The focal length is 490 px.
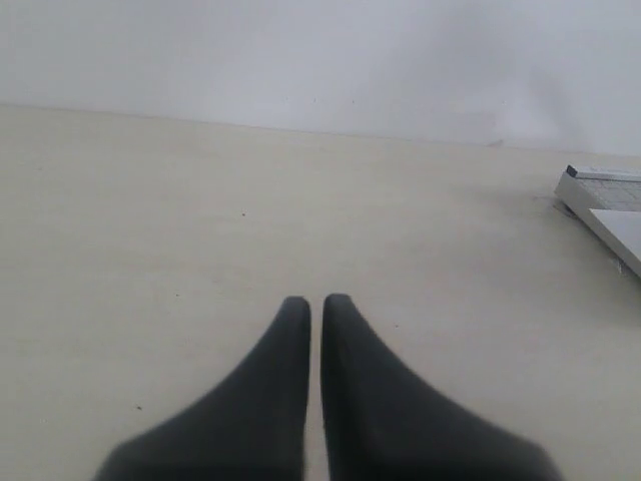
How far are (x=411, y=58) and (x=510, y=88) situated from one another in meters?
0.148

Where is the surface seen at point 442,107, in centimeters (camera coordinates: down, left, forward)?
(-15.1, -16.9, 67.7)

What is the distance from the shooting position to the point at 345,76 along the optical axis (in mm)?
638

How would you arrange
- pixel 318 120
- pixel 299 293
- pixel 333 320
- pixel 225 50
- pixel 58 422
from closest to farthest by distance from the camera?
pixel 333 320 < pixel 58 422 < pixel 299 293 < pixel 225 50 < pixel 318 120

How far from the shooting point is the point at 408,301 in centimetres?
40.8

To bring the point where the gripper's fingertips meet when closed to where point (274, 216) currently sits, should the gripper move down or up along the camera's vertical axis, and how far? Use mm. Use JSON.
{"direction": "up", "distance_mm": 33}

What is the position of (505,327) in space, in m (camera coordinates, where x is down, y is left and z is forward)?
(0.087, -0.149, 0.395)

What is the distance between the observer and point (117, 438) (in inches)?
10.98

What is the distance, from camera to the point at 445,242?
491mm

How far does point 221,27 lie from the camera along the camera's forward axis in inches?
23.19

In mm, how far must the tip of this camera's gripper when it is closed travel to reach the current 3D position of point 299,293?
282

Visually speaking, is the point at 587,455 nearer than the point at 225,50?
Yes

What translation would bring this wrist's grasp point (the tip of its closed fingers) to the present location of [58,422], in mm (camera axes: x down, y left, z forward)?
(84, 149, 163)

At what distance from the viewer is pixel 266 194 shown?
52.4 cm

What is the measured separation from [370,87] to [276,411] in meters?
0.621

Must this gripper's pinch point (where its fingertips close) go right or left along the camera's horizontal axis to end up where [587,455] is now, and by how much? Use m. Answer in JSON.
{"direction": "right", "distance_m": 0.164}

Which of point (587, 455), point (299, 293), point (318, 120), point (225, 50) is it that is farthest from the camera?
point (318, 120)

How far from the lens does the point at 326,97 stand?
653 mm

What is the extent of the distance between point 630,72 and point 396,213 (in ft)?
1.365

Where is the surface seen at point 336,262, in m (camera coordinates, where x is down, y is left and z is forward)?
(0.039, -0.016, 0.440)

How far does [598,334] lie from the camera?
15.86 inches

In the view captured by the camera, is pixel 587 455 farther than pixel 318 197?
No

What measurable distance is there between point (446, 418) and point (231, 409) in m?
0.028

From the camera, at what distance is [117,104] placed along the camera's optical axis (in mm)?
634

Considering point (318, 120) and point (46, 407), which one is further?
point (318, 120)

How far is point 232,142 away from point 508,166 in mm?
365

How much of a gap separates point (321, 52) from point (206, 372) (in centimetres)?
43.1
